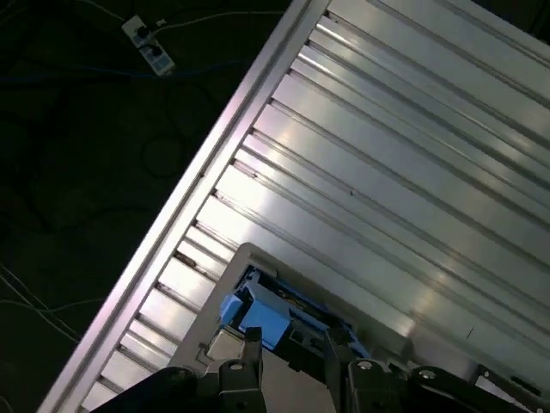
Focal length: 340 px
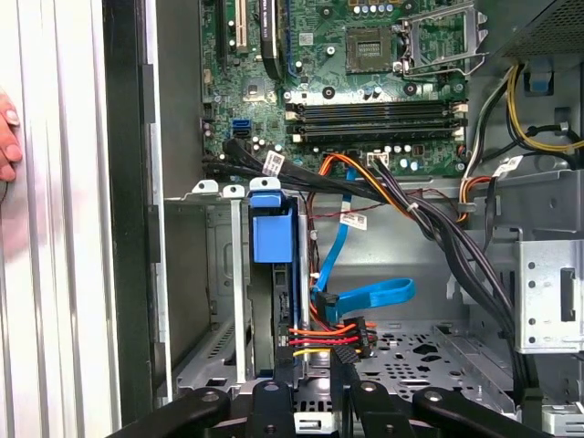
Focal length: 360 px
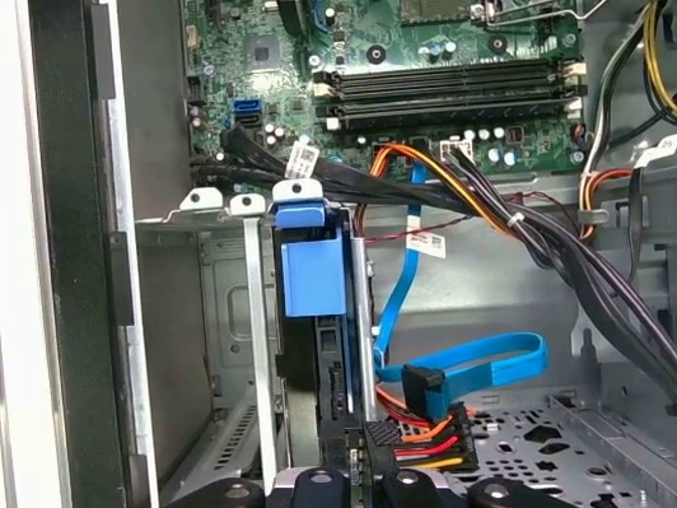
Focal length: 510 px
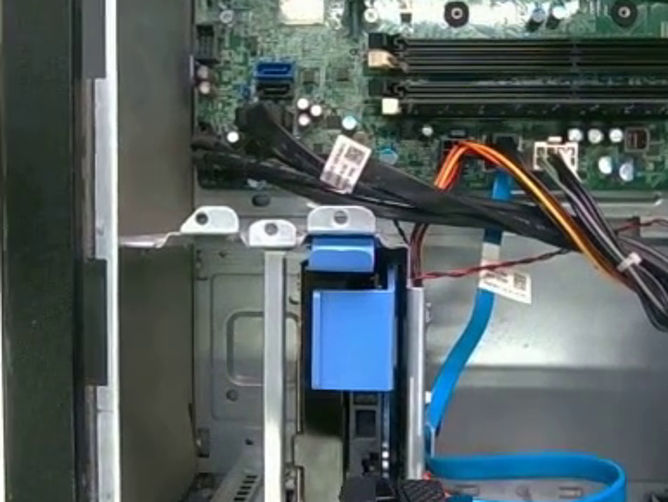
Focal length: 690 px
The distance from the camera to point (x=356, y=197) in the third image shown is 261 millimeters.
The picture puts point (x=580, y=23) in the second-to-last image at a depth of 321 millimeters.
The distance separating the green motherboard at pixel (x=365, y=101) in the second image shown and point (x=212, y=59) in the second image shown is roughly 152 millimeters.
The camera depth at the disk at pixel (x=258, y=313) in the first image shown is 213 millimeters.
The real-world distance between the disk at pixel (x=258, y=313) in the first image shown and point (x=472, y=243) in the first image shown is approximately 278 millimeters.
